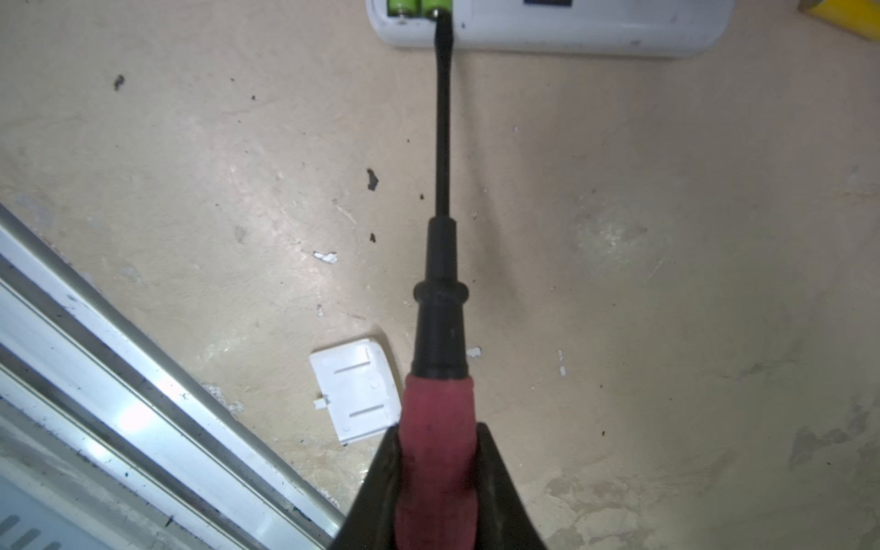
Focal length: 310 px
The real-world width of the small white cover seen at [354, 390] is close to 4 cm.
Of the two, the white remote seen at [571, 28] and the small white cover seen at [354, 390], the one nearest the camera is the white remote.
